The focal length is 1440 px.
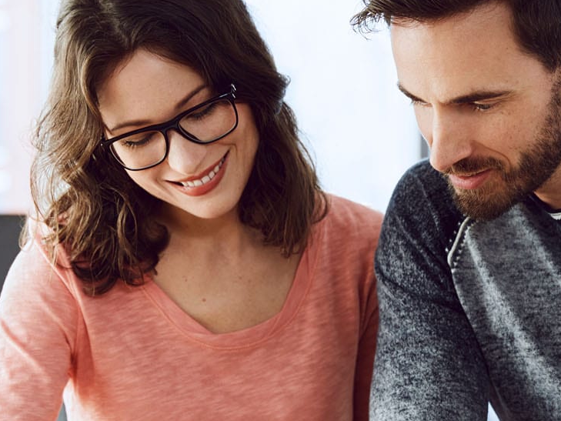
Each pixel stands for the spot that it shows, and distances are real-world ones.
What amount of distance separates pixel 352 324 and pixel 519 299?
0.22 meters

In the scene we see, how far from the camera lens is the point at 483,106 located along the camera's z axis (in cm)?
143

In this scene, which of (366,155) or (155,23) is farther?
(366,155)

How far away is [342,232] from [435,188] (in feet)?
0.53

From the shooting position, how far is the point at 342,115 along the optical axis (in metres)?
4.56

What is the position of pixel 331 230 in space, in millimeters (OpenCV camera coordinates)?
(60, 23, 1695)

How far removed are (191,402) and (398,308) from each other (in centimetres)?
25

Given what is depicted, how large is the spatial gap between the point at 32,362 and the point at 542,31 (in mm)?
623

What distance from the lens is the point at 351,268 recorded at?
1671 mm

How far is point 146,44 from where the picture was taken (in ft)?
5.00

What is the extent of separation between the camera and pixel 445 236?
1554mm

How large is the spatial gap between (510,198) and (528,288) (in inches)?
4.1

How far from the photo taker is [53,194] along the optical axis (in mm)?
1671

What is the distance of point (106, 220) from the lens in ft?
5.29

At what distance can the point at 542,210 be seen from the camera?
152 cm

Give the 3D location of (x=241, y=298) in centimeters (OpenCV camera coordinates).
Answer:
(-4, 10, 163)

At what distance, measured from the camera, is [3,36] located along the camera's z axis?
7.06 meters

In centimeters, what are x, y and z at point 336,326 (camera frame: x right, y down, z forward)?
(6, 13, 162)

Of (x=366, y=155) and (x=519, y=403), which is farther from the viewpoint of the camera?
(x=366, y=155)

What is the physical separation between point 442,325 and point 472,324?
0.05 metres

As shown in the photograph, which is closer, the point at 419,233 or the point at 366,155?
the point at 419,233
